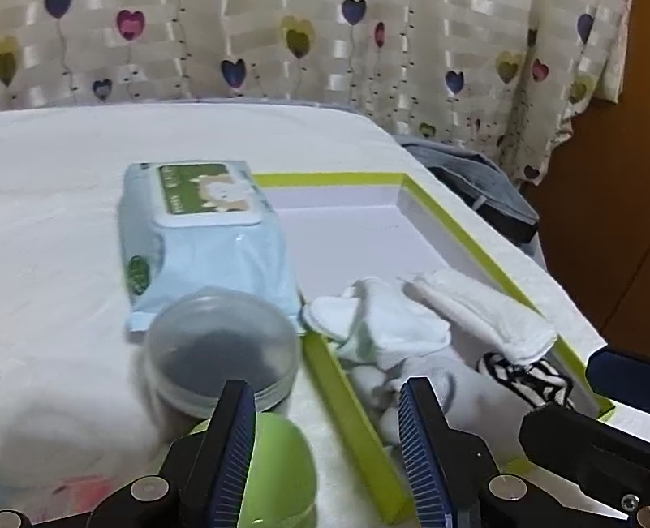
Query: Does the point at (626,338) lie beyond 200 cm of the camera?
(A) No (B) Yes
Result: (A) No
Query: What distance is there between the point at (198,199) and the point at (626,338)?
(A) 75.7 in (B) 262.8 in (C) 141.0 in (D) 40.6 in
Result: (D) 40.6 in
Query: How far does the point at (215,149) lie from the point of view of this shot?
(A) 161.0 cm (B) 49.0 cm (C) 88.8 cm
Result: (B) 49.0 cm
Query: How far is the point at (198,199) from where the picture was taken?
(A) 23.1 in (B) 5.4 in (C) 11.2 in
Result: (C) 11.2 in
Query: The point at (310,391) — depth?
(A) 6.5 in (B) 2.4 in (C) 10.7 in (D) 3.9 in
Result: (C) 10.7 in
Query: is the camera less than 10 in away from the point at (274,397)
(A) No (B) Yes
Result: (B) Yes
